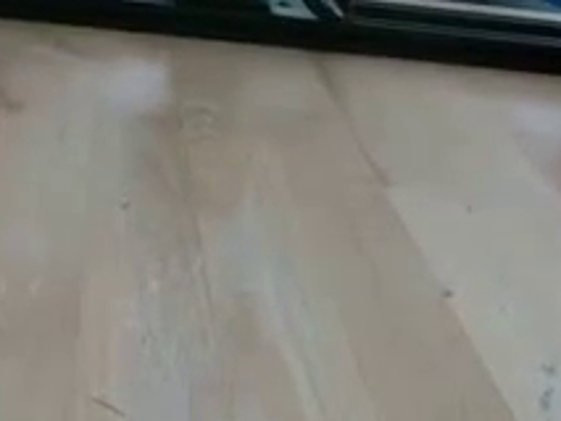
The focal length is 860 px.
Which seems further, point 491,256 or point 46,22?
point 46,22

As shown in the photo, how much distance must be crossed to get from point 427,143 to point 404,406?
235mm

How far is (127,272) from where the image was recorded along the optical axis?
0.314 m

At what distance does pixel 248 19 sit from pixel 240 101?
0.375ft

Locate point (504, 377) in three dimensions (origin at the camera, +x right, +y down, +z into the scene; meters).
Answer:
(0.075, 0.057, 0.302)

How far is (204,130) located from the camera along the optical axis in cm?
44.9

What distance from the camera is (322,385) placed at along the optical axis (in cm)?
27.7

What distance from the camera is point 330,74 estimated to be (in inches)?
22.20

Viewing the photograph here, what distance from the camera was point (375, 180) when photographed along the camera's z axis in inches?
16.83

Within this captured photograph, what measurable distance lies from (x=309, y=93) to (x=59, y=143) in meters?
0.176

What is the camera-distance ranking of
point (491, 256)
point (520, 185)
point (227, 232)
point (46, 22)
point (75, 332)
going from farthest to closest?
point (46, 22)
point (520, 185)
point (491, 256)
point (227, 232)
point (75, 332)

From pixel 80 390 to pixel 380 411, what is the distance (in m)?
0.093

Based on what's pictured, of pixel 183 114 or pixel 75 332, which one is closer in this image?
pixel 75 332

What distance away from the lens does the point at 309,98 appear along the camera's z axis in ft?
1.695

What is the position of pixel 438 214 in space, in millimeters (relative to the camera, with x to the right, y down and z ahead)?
(69, 3, 406)

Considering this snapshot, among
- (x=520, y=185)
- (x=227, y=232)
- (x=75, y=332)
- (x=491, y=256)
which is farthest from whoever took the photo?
(x=520, y=185)

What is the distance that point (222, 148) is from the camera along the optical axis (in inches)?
16.99

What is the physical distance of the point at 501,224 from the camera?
409 millimetres

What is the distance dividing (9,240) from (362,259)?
14.0 cm

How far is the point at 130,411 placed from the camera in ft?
0.809

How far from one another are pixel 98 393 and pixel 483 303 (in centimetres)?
16.1

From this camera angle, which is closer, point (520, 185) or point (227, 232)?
point (227, 232)

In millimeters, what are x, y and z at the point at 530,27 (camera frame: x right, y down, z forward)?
(171, -126, 658)
